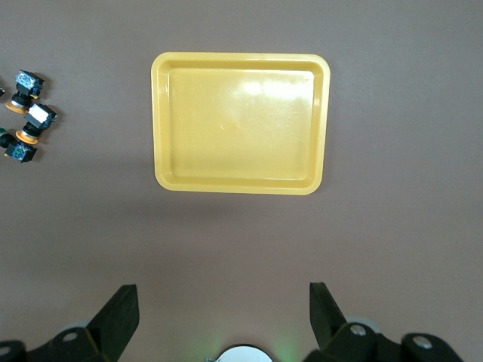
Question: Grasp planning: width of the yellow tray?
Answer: Best guess: 0.330 meters.

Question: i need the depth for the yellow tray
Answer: That's 0.582 meters.

